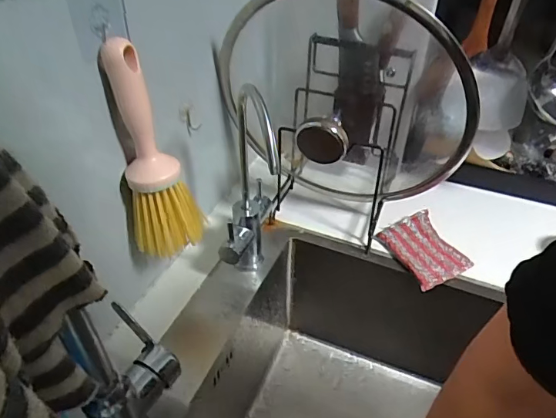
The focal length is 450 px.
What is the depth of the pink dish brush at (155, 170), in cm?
42.8
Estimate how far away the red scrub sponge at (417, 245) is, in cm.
60.5
